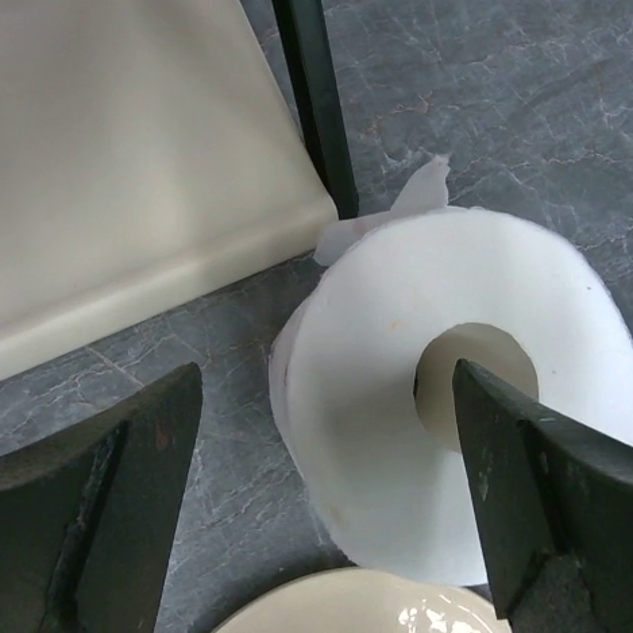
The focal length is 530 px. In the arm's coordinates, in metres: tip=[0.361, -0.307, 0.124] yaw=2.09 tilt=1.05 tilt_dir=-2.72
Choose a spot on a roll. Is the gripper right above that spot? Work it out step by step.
Roll: pixel (440, 288)
Going straight down, the gripper lands at: (326, 377)
Offset right in the image ≈ 0.032 m
Offset up in the image ≈ 0.026 m
Image right, in the arm's axes = (cos(yaw), sin(yaw)) = (cos(2.09), sin(2.09)) = (-0.496, 0.868)
Image up, in the arm's axes = (-sin(yaw), cos(yaw)) = (-0.868, -0.496)
Move = offset right × image right + offset up × image up = 0.032 × (-0.496, 0.868) + 0.026 × (-0.868, -0.496) = (-0.038, 0.015) m
New position = tip + move = (0.361, -0.307) + (-0.038, 0.015) = (0.323, -0.292) m
Length of the move = √((-0.038)² + 0.015²) = 0.041 m
Lined up (within 0.02 m)? 0.041 ≥ 0.02, so no
